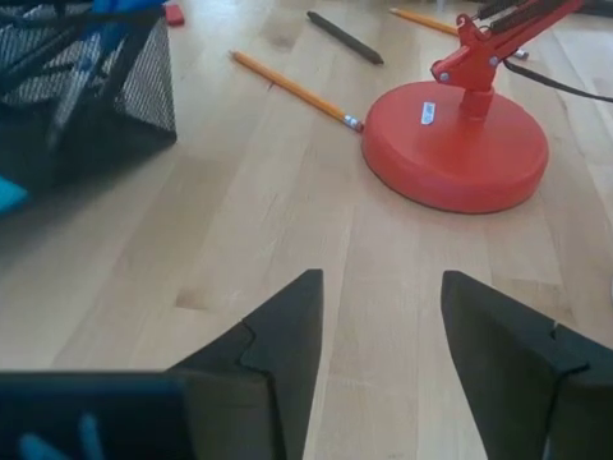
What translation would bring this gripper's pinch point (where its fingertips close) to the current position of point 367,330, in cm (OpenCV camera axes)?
(1.5, 3.7, 12.4)

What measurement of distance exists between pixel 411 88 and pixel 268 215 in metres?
0.177

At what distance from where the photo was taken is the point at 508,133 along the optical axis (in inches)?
12.42

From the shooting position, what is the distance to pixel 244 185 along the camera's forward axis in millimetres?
313

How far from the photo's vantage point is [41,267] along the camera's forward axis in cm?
26.3

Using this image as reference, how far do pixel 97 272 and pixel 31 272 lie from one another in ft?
0.126

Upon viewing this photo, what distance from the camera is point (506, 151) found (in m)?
0.301

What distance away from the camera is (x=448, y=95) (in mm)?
352

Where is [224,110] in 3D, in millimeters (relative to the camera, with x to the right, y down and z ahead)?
(-72, -106, 379)

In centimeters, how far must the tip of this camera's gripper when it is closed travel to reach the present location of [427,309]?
14.5

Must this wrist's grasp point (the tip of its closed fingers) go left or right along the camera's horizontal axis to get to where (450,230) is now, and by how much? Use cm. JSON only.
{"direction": "right", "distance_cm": 8.0}

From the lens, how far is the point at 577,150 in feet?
1.134

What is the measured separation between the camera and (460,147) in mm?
303

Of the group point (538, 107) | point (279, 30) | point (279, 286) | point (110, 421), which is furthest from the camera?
point (279, 30)

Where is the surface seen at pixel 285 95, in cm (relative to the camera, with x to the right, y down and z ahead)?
(-1.9, -12.7, 39.9)

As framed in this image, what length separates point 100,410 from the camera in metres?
0.038

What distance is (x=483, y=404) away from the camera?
3.22 inches

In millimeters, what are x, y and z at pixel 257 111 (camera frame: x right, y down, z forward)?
(-43, -105, 378)

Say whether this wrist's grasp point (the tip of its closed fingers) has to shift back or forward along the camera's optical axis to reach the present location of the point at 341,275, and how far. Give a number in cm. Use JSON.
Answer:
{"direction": "forward", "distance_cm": 14.9}

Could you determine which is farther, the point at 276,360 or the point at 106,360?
the point at 106,360

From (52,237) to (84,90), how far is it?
0.329 feet

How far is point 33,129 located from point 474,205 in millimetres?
295

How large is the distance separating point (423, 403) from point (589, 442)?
0.539 feet

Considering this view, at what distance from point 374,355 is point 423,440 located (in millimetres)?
47

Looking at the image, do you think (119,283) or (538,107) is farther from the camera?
(538,107)

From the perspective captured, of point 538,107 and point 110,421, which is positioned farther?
point 538,107

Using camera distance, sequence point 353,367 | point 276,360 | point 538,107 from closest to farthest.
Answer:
1. point 276,360
2. point 353,367
3. point 538,107
